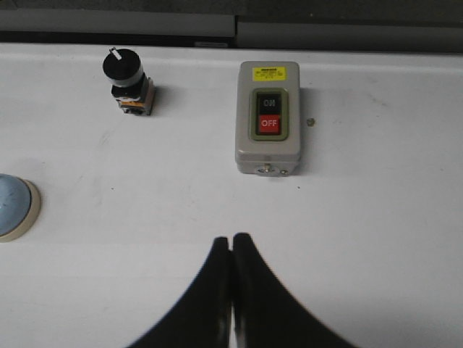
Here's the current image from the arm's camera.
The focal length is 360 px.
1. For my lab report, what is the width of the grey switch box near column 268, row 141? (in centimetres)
Best guess: 5.6 cm.
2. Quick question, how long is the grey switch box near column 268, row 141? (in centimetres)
10.9 cm end to end.
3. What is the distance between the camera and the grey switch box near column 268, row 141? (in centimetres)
I'd say 31.1 cm.
